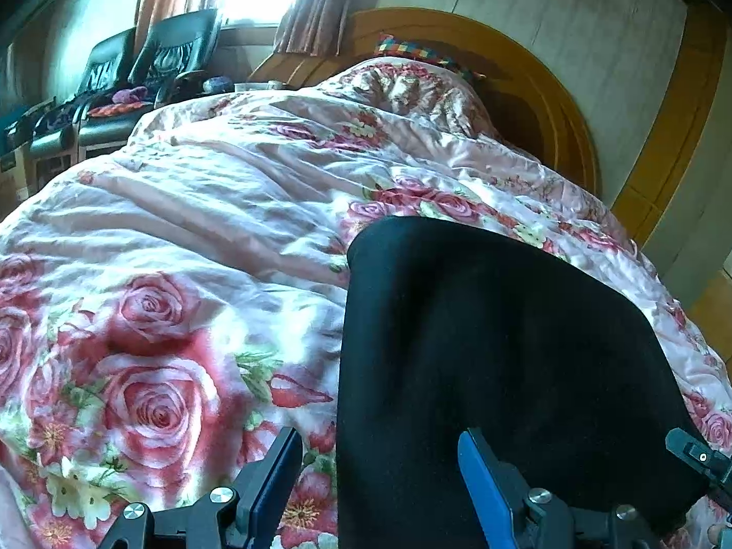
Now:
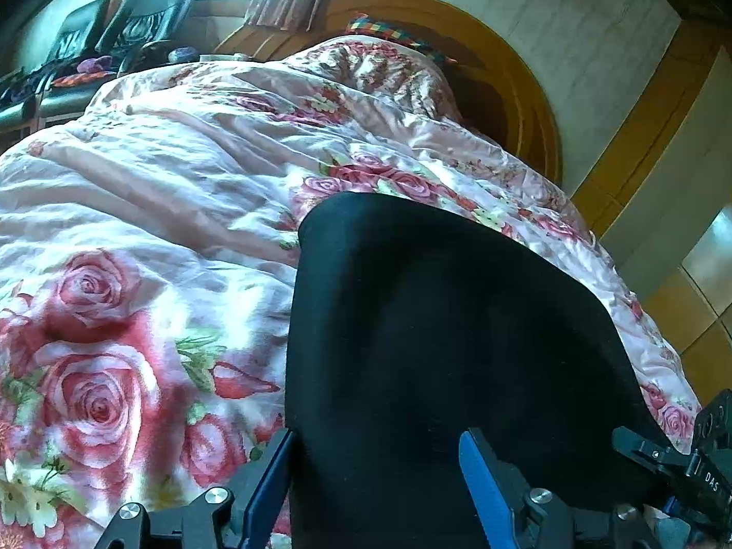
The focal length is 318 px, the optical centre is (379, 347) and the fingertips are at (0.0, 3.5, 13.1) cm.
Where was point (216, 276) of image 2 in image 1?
[272, 297]
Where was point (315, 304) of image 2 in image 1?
[361, 321]
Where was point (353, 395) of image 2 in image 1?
[394, 403]
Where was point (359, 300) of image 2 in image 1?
[406, 317]
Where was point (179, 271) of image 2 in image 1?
[236, 293]
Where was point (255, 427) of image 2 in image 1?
[309, 433]
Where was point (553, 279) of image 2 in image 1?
[593, 291]
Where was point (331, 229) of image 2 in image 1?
[376, 251]
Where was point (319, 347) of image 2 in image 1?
[364, 360]
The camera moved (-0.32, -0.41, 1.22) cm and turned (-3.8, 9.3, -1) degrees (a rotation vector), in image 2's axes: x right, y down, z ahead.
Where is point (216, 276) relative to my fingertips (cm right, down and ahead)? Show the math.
Same point in image 1: (272, 297)
Lens distortion: too large to triangulate
Estimated depth ≈ 17.7 cm
Right of the camera ≈ -10.2 cm
Down from the camera ≈ -4.5 cm
From the fingertips = (right, down, depth) − fingertips = (-10.2, -4.5, 17.7) − (0.0, 3.5, 13.1) = (-10.2, -8.0, 4.6) cm
Is that point where the fingertips would close? no
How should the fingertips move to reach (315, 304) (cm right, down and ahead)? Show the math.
Same point in image 1: (361, 321)
Lens distortion: small
Corrected for the turn = (361, 321) rotated by (3.8, -9.3, 1) degrees = (309, 298)
Shift in x = 309 − 315 = -6 px, too small to triangulate
Estimated depth ≈ 14.5 cm
Right of the camera = (x − centre x) × depth / focal length = (315 − 379) × 14.5 / 318 = -2.9 cm
Down from the camera = (y − centre y) × depth / focal length = (304 − 347) × 14.5 / 318 = -2.0 cm
From the fingertips = (right, down, depth) − fingertips = (-2.9, -2.0, 14.5) − (0.0, 3.5, 13.1) = (-2.9, -5.5, 1.4) cm
Is that point where the fingertips would close? no
